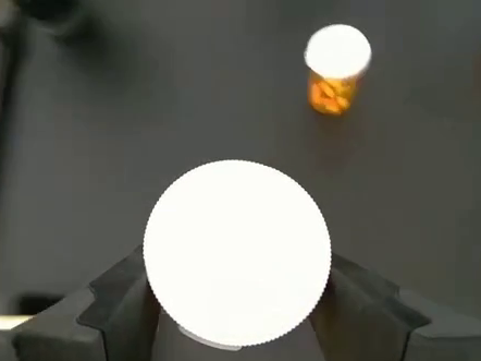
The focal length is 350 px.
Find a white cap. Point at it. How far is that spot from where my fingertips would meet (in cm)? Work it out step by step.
Where the fingertips would meet: pixel (229, 261), depth ~ 11.0 cm
White cap: pixel (337, 52), depth ~ 28.0 cm
Ahead = object depth - fingertip depth = 28.0 - 11.0 = 17.0 cm
Right of the fingertips ~ 10.3 cm
Down from the fingertips ~ -13.6 cm
Total distance = sqrt(ahead**2 + right**2 + down**2) = sqrt(17.0**2 + 10.3**2 + (-13.6)**2) = 24.1 cm
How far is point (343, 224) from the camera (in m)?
0.300
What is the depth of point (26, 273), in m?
0.359
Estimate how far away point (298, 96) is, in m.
0.347
